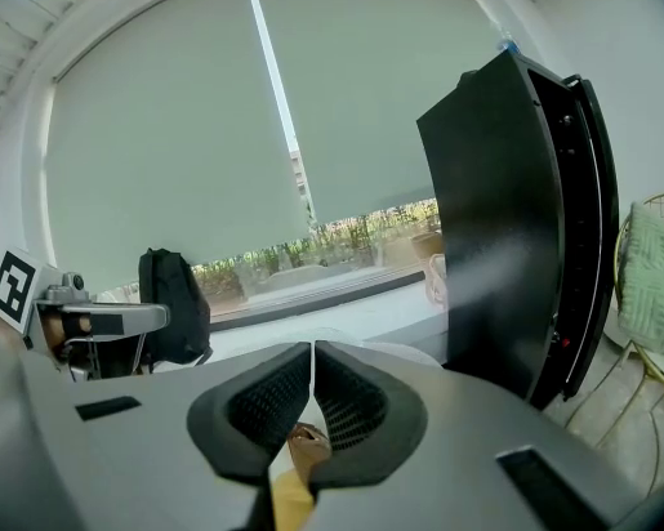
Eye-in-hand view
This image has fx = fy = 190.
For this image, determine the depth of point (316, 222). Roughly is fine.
74 cm.

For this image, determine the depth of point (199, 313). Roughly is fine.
70 cm.

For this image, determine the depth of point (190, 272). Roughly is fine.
71 cm.

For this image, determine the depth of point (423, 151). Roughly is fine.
72 cm.

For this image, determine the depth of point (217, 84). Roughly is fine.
55 cm.

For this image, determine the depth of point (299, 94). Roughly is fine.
61 cm.

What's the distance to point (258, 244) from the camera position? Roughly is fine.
78 cm.

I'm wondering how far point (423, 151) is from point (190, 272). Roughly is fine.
114 cm.

